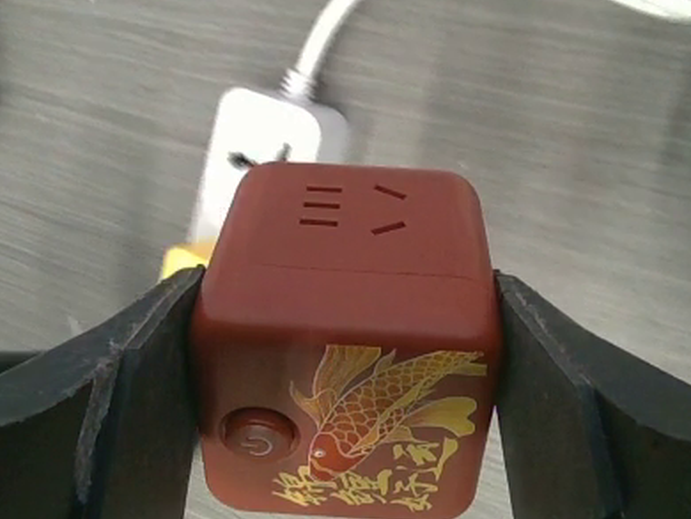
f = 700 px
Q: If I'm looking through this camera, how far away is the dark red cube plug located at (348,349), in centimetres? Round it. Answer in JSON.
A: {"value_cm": 12}
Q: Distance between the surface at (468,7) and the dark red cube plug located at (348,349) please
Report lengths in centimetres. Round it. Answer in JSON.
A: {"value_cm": 21}
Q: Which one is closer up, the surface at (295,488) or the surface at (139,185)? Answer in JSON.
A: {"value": "surface at (295,488)"}
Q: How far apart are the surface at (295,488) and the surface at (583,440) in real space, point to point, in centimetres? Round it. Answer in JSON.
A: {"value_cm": 7}
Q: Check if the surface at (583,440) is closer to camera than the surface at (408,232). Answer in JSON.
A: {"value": true}
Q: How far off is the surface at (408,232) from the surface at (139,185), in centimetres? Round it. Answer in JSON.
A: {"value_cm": 26}
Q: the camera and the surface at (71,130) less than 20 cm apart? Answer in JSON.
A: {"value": false}
